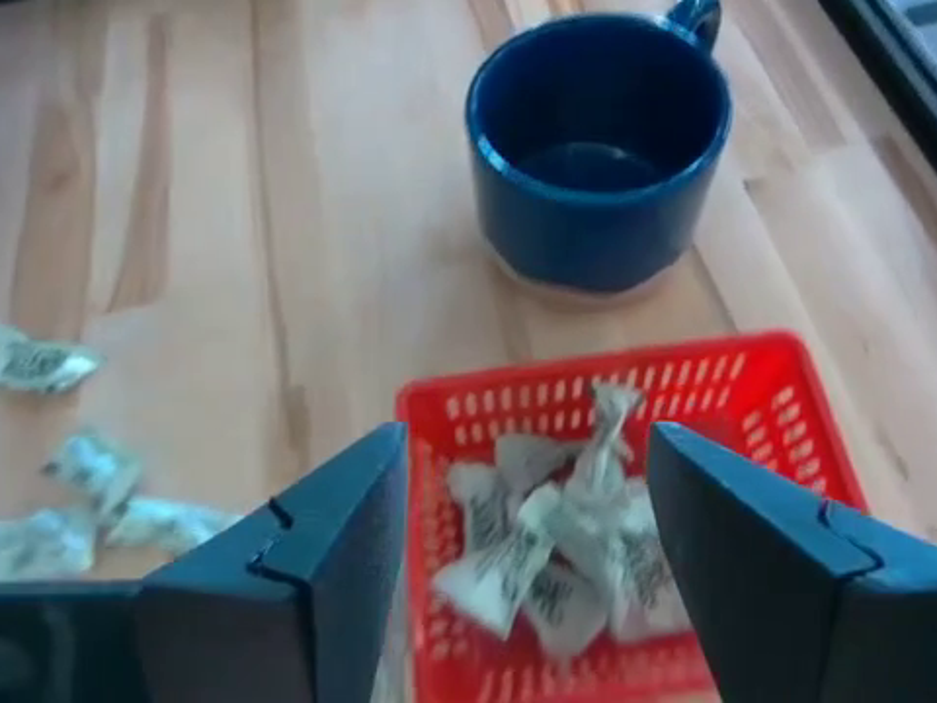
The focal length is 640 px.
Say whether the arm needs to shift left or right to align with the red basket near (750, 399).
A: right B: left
A
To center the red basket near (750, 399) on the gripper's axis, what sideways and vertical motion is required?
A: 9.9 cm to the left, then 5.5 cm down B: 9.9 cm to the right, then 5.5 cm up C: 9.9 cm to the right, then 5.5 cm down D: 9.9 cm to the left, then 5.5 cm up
C
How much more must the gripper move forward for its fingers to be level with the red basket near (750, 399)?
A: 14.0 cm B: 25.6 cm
A
